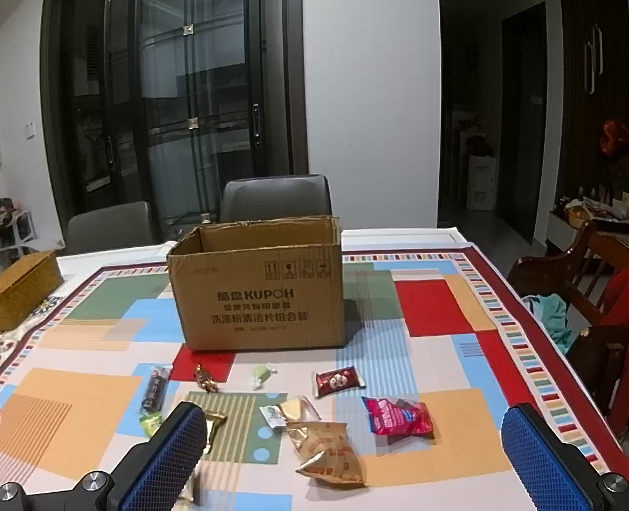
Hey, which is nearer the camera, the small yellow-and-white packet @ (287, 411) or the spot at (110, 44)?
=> The small yellow-and-white packet @ (287, 411).
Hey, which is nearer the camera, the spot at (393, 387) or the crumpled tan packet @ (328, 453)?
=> The crumpled tan packet @ (328, 453).
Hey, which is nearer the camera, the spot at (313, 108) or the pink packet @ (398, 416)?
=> The pink packet @ (398, 416).
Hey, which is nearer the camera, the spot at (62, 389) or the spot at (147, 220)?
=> The spot at (62, 389).
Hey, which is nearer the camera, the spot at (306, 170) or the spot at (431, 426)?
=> The spot at (431, 426).
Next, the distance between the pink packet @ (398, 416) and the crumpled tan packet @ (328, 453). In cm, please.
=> 8.5 centimeters.
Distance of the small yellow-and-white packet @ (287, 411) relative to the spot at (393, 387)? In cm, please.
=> 13.3 centimeters.
